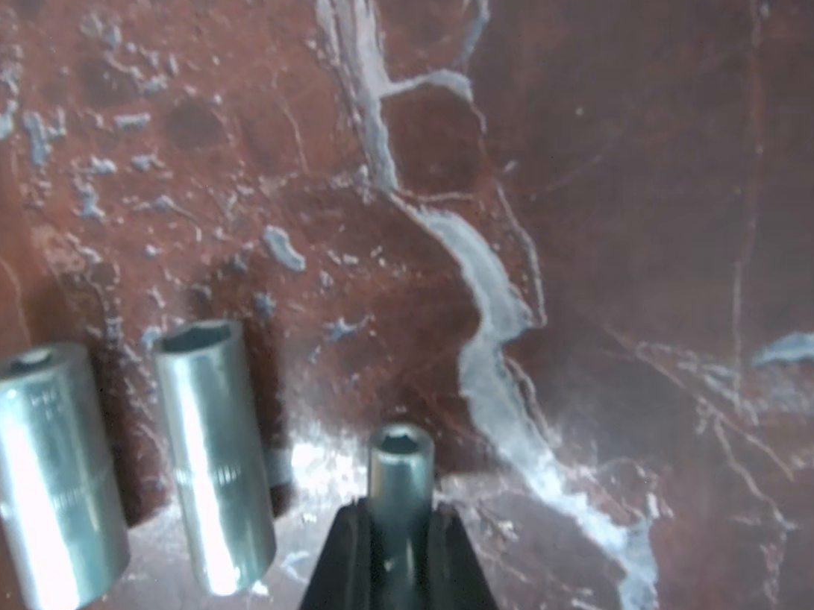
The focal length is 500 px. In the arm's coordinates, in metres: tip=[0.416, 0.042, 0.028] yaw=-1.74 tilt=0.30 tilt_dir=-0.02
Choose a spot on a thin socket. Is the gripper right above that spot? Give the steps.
Thin socket: pixel (401, 461)
Where the gripper would land: (397, 530)
Gap right in the image ≈ 0.000 m
Gap up in the image ≈ 0.017 m
Image right, in the arm's axes = (cos(yaw), sin(yaw)) = (cos(-1.74), sin(-1.74)) = (-0.168, -0.986)
Image up, in the arm's axes = (-sin(yaw), cos(yaw)) = (0.986, -0.168)
Move = gap right × image right + gap up × image up = 0.000 × (-0.168, -0.986) + 0.017 × (0.986, -0.168) = (0.017, -0.003) m
New position = tip + move = (0.416, 0.042) + (0.017, -0.003) = (0.433, 0.039) m
Length of the move = √(0.017² + (-0.003)²) = 0.017 m
Lined up (within 0.02 m)? 0.017 < 0.02, so yes
